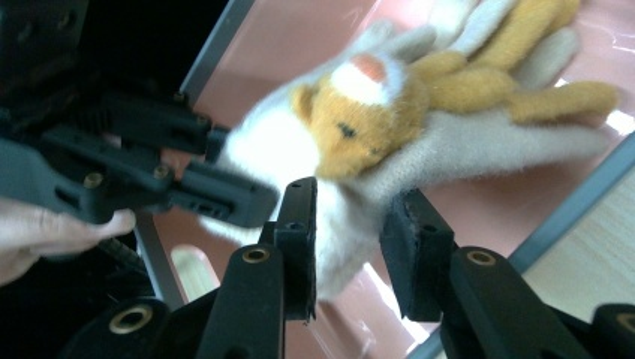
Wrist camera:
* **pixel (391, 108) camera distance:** 88 mm
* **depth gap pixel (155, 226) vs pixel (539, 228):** 130 mm
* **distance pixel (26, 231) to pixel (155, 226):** 71 mm
